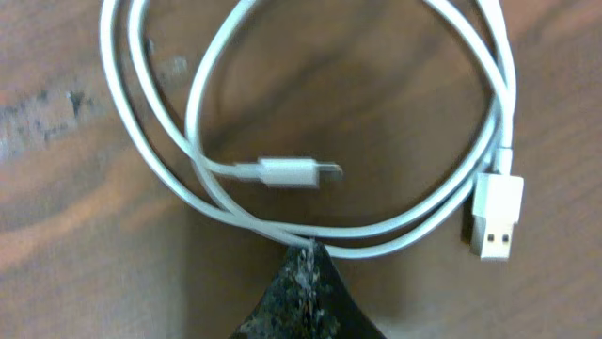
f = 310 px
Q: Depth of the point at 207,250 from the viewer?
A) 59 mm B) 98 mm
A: B
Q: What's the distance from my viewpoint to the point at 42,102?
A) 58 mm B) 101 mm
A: B
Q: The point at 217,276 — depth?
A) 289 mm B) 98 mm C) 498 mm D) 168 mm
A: B
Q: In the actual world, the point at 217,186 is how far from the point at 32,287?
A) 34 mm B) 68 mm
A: B
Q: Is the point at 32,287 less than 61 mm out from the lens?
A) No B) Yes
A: A
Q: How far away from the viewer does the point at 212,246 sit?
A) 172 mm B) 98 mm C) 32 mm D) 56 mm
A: B
